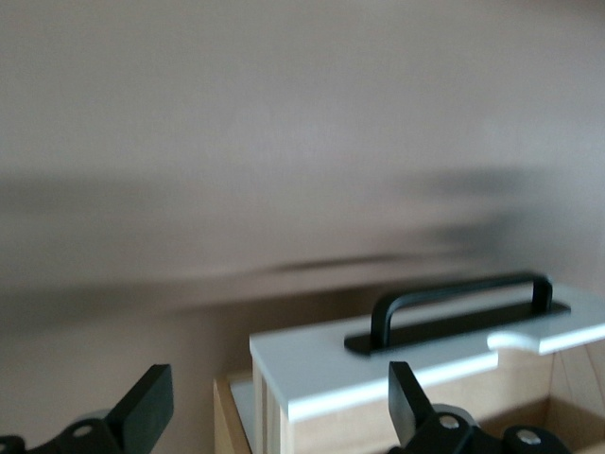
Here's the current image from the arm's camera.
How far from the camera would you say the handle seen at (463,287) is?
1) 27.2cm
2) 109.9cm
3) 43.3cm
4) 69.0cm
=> 1)
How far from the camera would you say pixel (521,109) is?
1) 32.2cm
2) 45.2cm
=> 2)
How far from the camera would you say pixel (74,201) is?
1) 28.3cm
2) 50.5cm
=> 1)
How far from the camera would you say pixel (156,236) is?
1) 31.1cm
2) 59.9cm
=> 1)
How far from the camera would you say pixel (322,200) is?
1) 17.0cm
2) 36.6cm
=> 2)
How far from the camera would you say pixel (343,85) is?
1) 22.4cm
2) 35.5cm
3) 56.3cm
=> 2)
